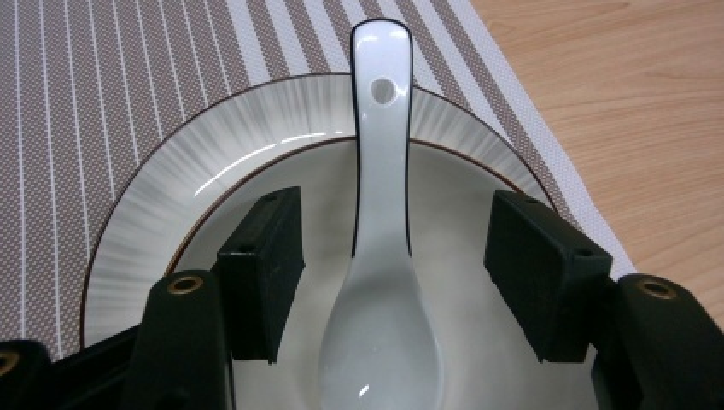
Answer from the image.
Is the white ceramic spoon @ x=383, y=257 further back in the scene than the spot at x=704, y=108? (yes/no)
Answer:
no
